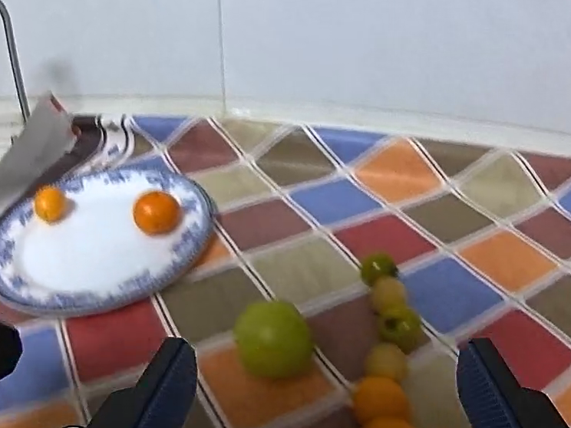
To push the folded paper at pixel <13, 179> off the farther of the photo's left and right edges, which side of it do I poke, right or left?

Left

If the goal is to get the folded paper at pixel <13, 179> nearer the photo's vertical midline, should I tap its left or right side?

Left

